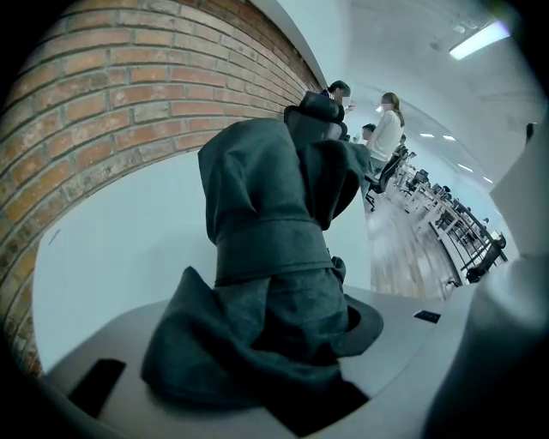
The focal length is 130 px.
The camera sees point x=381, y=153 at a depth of 106.5 centimeters.
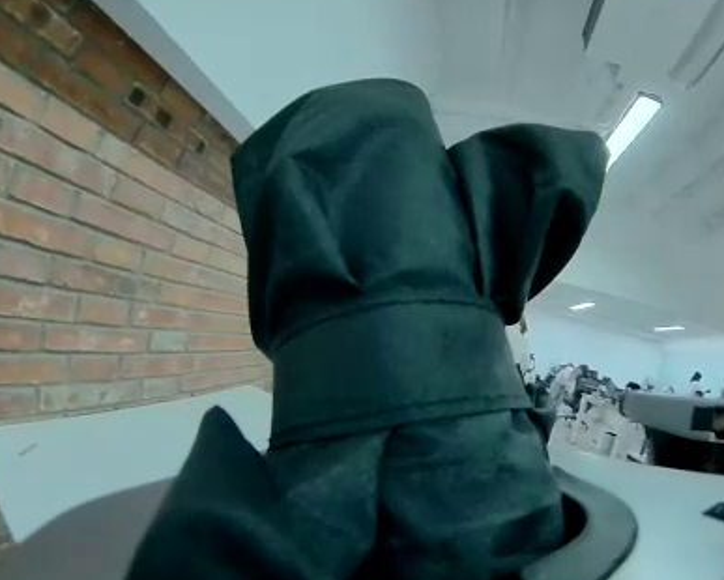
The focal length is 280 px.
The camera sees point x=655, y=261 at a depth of 236.8 centimeters.
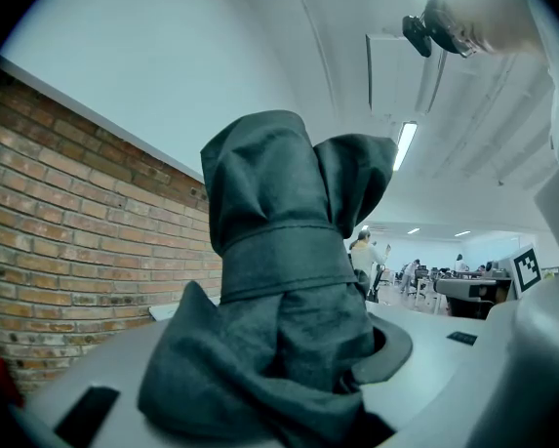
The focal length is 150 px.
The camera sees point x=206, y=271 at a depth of 84.0 centimeters.
